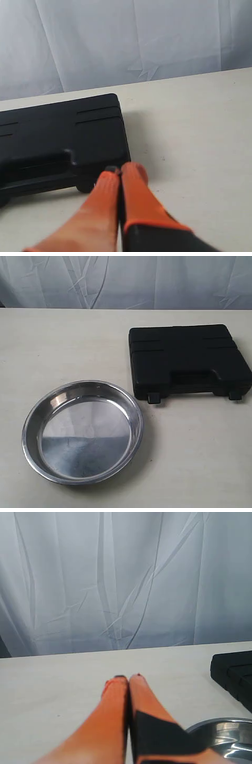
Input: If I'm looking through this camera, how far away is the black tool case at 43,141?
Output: 405 mm.
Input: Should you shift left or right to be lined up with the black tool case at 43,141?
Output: Left.
